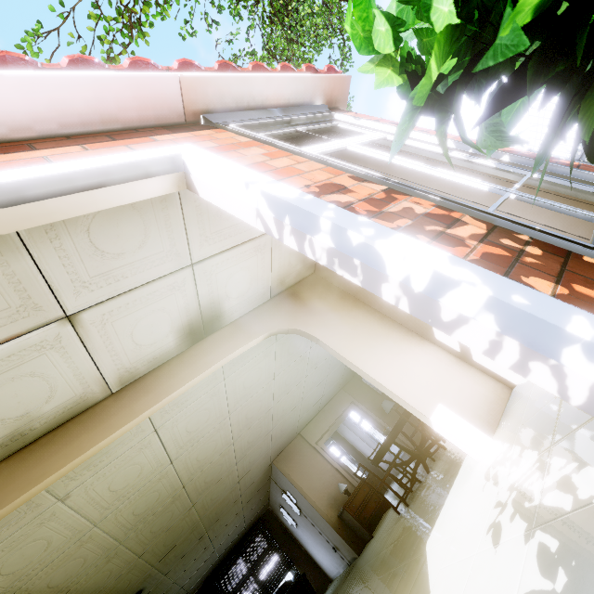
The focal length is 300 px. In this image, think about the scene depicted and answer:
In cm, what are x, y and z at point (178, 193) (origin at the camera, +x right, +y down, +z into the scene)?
(-91, -80, 229)

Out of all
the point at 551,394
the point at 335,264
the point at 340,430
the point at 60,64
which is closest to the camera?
the point at 335,264

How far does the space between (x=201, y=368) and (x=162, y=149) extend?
7.08 ft

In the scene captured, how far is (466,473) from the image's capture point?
2791 mm

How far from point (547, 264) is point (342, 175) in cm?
95

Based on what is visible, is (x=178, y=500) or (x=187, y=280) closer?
(x=187, y=280)

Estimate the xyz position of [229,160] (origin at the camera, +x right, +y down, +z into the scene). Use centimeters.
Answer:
(-36, -73, 158)

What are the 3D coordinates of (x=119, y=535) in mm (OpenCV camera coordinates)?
(-2464, 3313, 4117)

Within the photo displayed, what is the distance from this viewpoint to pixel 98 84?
5.48 ft

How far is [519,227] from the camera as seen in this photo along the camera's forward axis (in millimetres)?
1158

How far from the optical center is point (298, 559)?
9500 mm

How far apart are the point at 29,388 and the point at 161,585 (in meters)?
6.95

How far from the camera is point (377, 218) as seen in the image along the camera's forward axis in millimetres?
1166

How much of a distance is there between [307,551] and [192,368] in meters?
10.0

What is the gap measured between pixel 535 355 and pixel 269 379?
4.81m

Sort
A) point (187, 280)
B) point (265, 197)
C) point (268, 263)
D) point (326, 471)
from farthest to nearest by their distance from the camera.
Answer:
point (326, 471) → point (268, 263) → point (187, 280) → point (265, 197)

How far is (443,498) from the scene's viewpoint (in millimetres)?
3012

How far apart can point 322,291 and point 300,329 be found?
0.79 m

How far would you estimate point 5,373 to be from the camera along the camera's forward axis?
6.54 feet

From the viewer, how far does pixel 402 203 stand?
130 centimetres

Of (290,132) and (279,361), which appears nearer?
(290,132)

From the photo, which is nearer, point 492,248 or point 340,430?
point 492,248

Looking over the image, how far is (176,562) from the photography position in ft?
20.8
